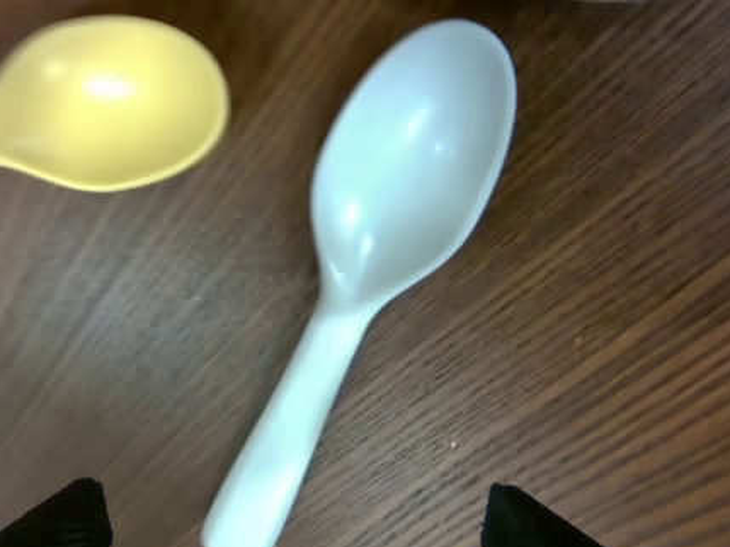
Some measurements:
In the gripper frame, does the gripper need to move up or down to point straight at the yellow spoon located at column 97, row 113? Up.
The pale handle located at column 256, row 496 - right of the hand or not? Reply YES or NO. NO.
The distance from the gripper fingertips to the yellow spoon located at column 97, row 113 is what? About 8.5 cm.
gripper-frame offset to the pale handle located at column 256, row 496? 1.1 cm left, then 4.1 cm down, then 4.6 cm forward.
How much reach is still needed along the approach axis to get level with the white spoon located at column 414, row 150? About 3.2 cm.
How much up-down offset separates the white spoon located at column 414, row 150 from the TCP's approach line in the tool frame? 5.5 cm up.
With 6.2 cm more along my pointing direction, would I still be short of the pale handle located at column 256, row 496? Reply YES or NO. NO.
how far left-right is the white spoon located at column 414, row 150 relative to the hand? 2.2 cm right.
